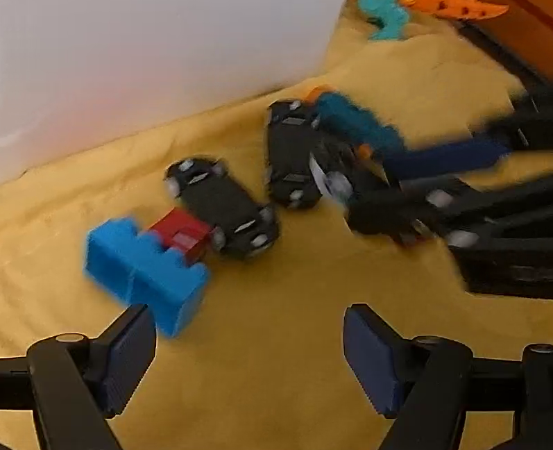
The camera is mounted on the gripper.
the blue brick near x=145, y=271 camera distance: 18 centimetres
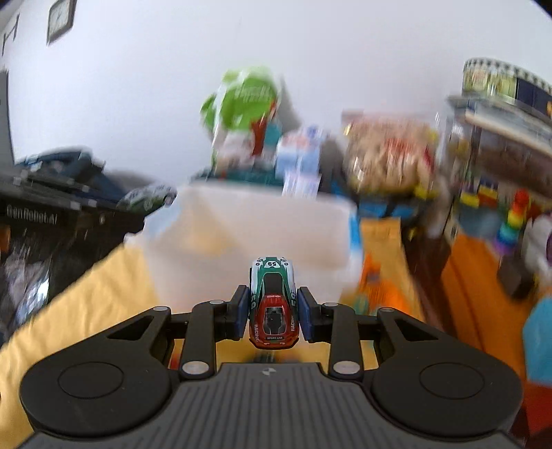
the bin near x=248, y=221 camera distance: 40 centimetres
